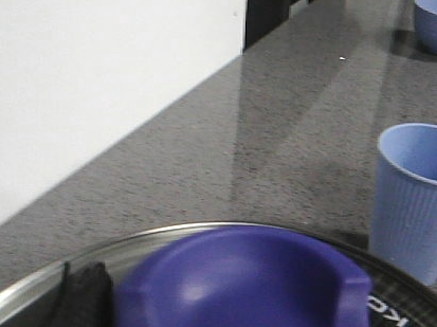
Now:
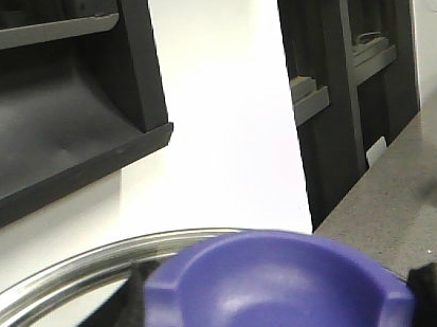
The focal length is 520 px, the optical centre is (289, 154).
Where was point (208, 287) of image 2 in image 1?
moved
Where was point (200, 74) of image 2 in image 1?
out of view
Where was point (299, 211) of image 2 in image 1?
[234, 16]
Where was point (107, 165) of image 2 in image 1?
out of view
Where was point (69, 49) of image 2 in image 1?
out of view
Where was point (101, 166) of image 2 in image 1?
out of view
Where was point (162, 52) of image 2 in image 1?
out of view
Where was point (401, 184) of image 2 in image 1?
[347, 24]
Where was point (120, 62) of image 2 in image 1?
out of view
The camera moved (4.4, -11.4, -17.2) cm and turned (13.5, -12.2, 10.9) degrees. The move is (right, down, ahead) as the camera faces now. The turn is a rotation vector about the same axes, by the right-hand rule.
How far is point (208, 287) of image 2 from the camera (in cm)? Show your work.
Same point in image 1: it moved, so can't triangulate
Estimated depth ≈ 11.1 cm
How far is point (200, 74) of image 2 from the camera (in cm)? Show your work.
Same point in image 1: out of view, so can't triangulate
Estimated depth ≈ 65.9 cm
